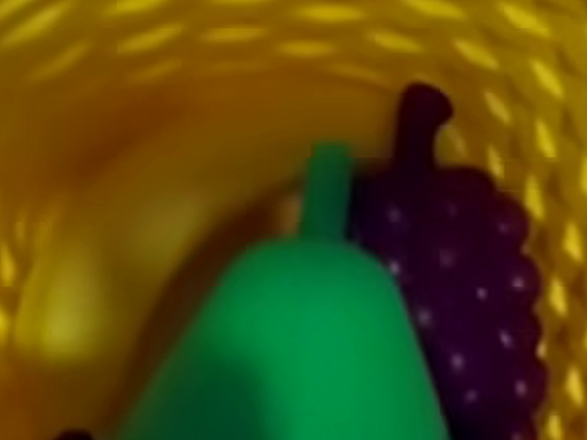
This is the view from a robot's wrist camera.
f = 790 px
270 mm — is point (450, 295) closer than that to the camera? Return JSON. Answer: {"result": true}
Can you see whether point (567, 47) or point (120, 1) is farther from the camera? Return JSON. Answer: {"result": "point (567, 47)"}
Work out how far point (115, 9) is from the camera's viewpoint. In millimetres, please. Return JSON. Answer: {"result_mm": 164}
